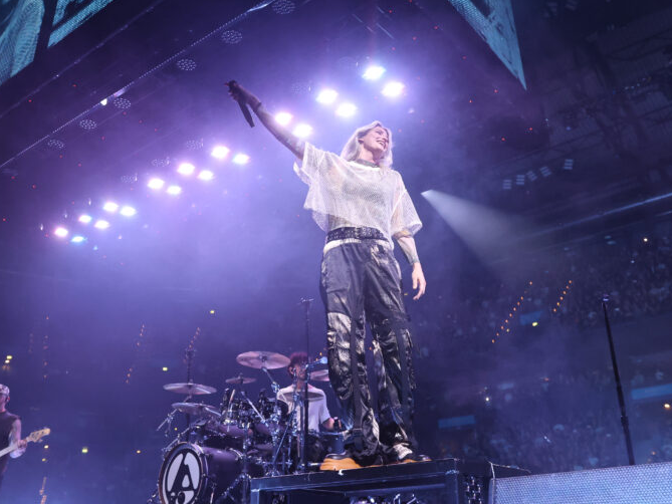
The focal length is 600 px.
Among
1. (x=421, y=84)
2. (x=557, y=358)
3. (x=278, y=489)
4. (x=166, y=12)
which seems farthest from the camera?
(x=557, y=358)

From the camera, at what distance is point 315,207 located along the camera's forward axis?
10.2 feet

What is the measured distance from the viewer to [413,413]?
9.66ft

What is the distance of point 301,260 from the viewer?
12224 millimetres

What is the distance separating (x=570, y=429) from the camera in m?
12.7

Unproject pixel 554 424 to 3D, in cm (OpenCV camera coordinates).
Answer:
(478, 374, 1340)

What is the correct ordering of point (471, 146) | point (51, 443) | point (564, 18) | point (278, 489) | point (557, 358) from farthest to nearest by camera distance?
point (557, 358) → point (51, 443) → point (564, 18) → point (471, 146) → point (278, 489)

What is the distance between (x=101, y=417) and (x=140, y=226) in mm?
4044

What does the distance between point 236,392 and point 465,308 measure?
925 centimetres

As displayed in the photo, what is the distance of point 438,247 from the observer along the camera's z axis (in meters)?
15.0

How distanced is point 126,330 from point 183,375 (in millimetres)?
1557

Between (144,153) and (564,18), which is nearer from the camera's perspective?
(144,153)

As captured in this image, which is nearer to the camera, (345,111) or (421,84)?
(421,84)

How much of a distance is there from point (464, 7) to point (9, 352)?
886 centimetres

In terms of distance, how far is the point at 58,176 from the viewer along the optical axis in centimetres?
724

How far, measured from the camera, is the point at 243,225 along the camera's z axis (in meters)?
11.4

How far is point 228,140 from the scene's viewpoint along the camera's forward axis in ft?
23.1

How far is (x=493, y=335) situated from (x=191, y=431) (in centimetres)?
951

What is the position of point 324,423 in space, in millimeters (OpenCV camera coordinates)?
(-130, 1990, 7139)

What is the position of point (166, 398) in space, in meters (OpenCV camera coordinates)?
(-3.40, 2.91, 12.20)

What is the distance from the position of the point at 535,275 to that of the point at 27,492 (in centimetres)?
1232

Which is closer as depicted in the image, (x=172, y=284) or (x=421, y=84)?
(x=421, y=84)

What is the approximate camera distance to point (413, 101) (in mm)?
5927
